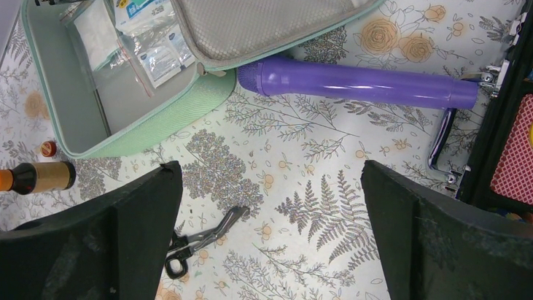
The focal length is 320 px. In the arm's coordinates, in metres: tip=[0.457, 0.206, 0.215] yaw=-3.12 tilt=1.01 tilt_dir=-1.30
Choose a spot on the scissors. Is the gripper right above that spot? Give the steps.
Scissors: pixel (183, 248)
Going straight down, the gripper lands at: (343, 160)
Offset right in the picture: about -0.208 m
Offset up in the picture: about -0.115 m
Picture right, in the arm's axes = (cos(yaw), sin(yaw)) = (cos(-3.12), sin(-3.12)) = (-1.000, -0.022)
Picture up, in the arm's axes = (-sin(yaw), cos(yaw)) = (0.022, -1.000)
Move = offset right * picture right + offset up * picture up = -0.208 * (-1.000, -0.022) + (-0.115) * (0.022, -1.000) = (0.205, 0.120) m
Target = tip + move = (0.457, 0.206) + (0.205, 0.120) = (0.662, 0.326) m
Length of the move = sqrt(0.205^2 + 0.120^2) = 0.238 m
Lined up (within 0.02 m)? 0.238 >= 0.02, so no
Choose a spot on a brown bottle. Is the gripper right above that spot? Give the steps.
Brown bottle: pixel (35, 177)
Going straight down, the gripper lands at: (343, 160)
Offset right in the picture: about -0.412 m
Offset up in the picture: about -0.024 m
Picture right, in the arm's axes = (cos(yaw), sin(yaw)) = (cos(-3.12), sin(-3.12)) = (-1.000, -0.022)
Picture up, in the arm's axes = (-sin(yaw), cos(yaw)) = (0.022, -1.000)
Move = offset right * picture right + offset up * picture up = -0.412 * (-1.000, -0.022) + (-0.024) * (0.022, -1.000) = (0.411, 0.033) m
Target = tip + move = (0.457, 0.206) + (0.411, 0.033) = (0.868, 0.239) m
Length of the move = sqrt(0.411^2 + 0.033^2) = 0.412 m
Lined up (within 0.02 m)? 0.412 >= 0.02, so no
